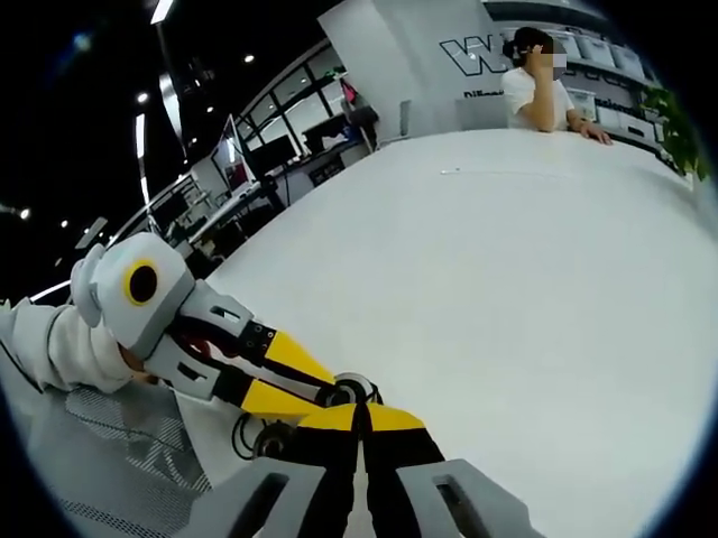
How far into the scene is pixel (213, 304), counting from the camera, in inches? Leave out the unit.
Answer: 5.7
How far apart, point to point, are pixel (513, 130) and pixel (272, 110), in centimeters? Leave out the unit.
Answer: 339.4
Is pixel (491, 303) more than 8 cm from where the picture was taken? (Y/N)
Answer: Y
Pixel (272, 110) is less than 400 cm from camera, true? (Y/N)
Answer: Y
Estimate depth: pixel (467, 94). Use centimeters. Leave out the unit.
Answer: 124.6
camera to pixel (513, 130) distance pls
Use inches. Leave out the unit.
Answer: 22.3
